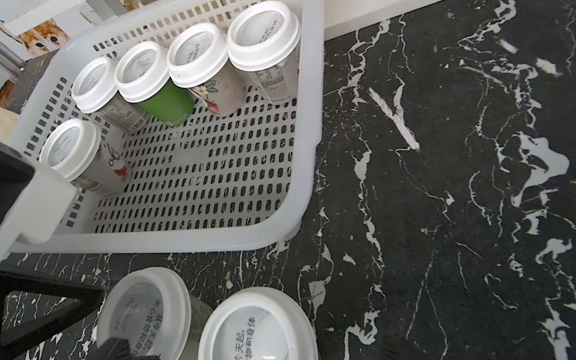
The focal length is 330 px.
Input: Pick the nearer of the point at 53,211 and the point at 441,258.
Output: point at 53,211
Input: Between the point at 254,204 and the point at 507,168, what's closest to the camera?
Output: point at 507,168
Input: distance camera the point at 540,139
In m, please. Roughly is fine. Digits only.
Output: 0.27
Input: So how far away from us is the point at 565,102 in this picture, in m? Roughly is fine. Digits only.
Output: 0.27
